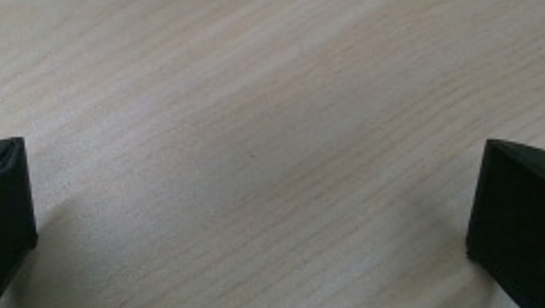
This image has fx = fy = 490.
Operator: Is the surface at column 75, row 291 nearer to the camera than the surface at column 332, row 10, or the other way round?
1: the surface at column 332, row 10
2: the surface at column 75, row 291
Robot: 2
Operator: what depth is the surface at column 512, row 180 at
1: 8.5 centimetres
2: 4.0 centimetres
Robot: 1
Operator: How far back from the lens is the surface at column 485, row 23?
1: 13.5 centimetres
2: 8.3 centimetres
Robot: 1
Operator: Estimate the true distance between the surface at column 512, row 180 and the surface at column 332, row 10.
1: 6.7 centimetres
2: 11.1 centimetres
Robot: 1
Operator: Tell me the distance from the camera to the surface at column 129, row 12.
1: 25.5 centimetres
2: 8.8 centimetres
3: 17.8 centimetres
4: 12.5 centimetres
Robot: 4
